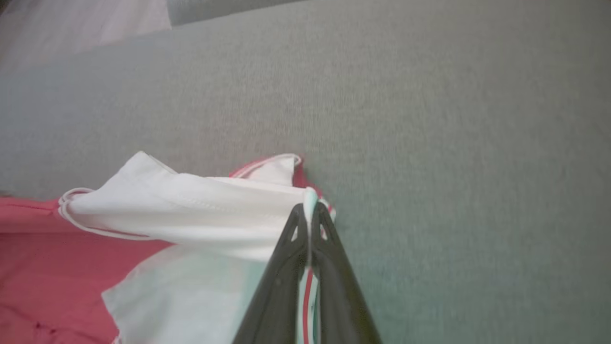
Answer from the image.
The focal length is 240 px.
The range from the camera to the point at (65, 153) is 247 mm.
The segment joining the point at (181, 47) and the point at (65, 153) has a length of 178 mm.
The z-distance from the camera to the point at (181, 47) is 277 mm.
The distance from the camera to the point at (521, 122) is 178 mm.
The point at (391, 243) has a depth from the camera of 165 mm.
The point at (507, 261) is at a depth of 152 mm.
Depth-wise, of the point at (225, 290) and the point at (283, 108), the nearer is the point at (225, 290).
